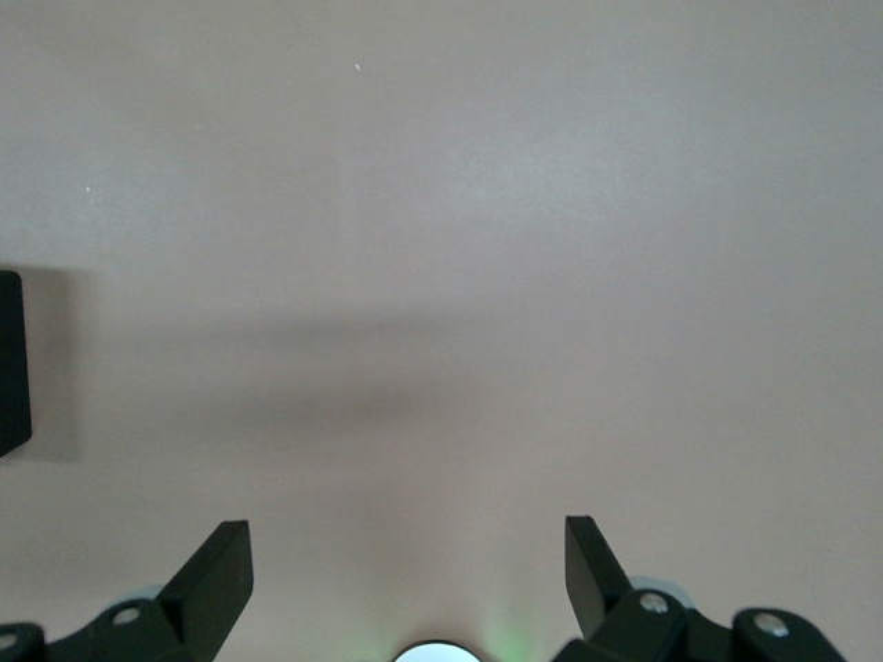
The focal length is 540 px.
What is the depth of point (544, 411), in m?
0.657
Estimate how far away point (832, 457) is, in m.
0.654
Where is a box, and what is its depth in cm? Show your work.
Location: (13, 360)
Endpoints: (16, 273), (16, 448)
Span in the image = 448 − 273 = 175 px
Physical span ≈ 21.5 cm
Distance = focal length × physical span ÷ span in the image = 540 × 21.5 ÷ 175 = 66.3 cm
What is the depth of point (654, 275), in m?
0.623
